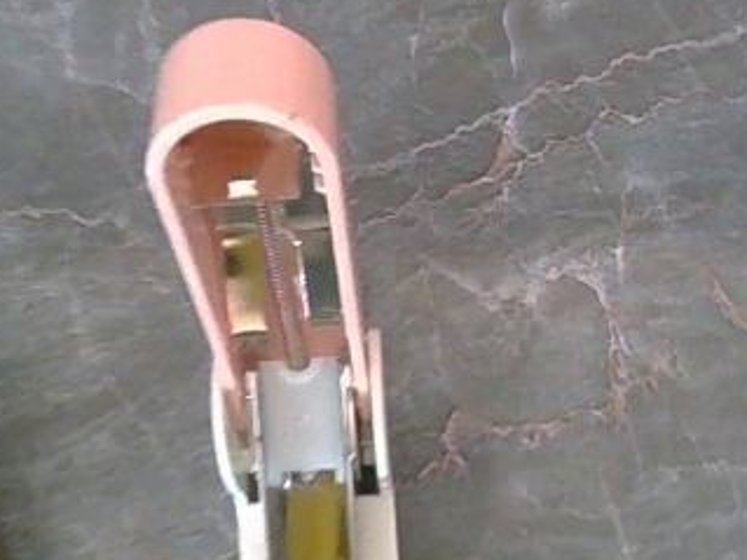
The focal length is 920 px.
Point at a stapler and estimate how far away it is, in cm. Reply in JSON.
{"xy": [242, 162], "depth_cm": 10.4}
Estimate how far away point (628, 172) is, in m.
0.168
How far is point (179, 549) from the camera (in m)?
0.168
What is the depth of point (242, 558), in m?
0.160
